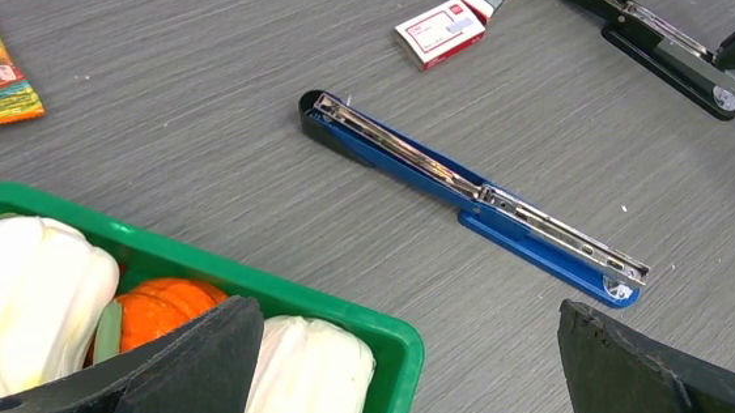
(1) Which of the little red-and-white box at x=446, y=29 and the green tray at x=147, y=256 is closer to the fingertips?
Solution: green tray
